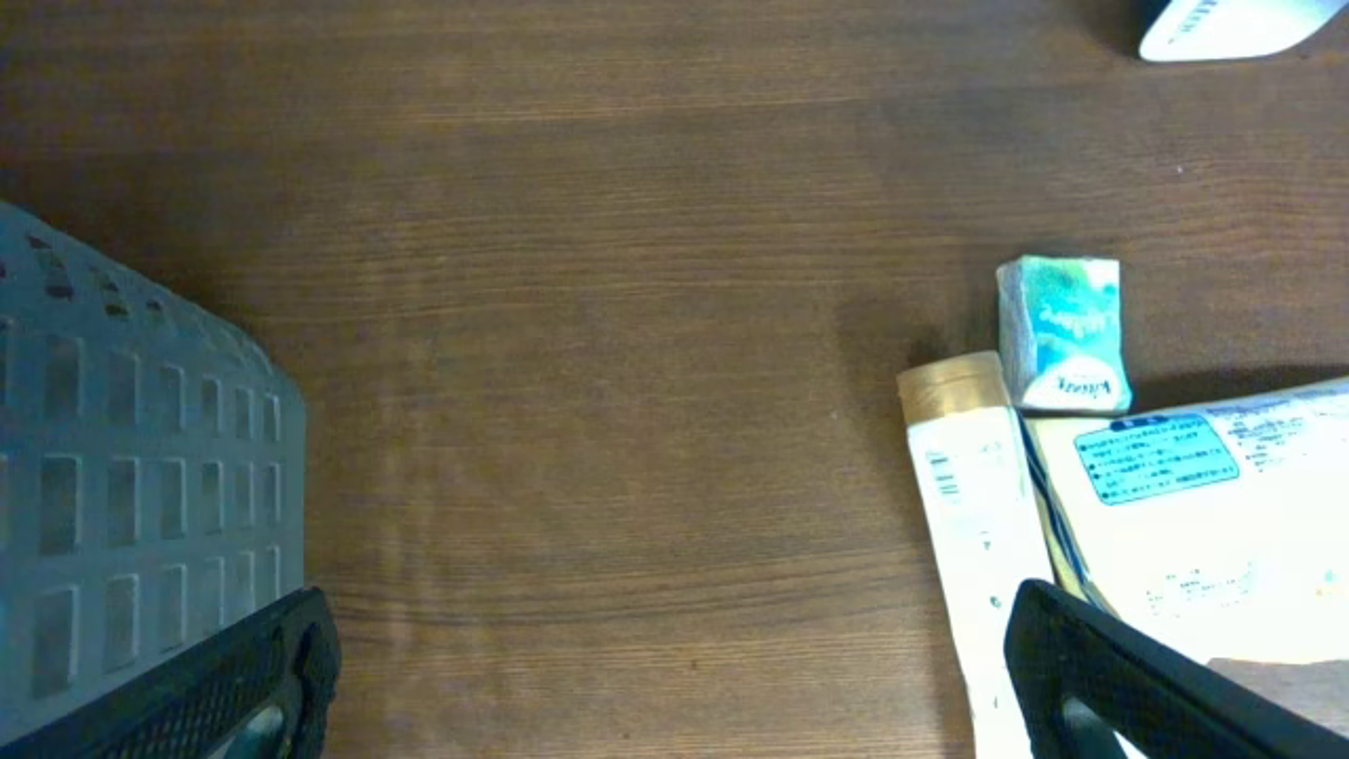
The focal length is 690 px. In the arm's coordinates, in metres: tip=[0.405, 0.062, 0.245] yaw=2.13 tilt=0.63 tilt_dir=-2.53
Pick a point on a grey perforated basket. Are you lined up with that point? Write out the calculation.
Grey perforated basket: pixel (152, 410)
Going straight down, the gripper lands at: (696, 533)
Error right in the image: about -0.176 m
Error up in the image: about 0.044 m
Image right, in the arm's axes = (cos(yaw), sin(yaw)) = (cos(2.13), sin(2.13)) = (-0.531, 0.848)
Image up, in the arm's axes = (-sin(yaw), cos(yaw)) = (-0.848, -0.531)
Move = error right * image right + error up * image up = -0.176 * (-0.531, 0.848) + 0.044 * (-0.848, -0.531) = (0.056, -0.173) m
New position = tip + move = (0.405, 0.062) + (0.056, -0.173) = (0.461, -0.111) m
Length of the move = sqrt(0.056^2 + (-0.173)^2) = 0.182 m
Lined up (within 0.02 m)? 0.182 >= 0.02, so no
